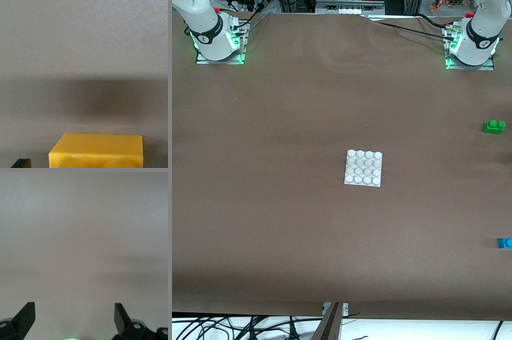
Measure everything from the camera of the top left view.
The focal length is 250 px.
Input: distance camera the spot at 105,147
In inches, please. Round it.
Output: 7
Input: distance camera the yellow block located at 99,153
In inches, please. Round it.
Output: 6
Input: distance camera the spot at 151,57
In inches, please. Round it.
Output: 7
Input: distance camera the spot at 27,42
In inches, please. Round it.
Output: 8
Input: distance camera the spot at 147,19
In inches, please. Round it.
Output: 7
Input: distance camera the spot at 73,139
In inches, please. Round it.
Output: 7
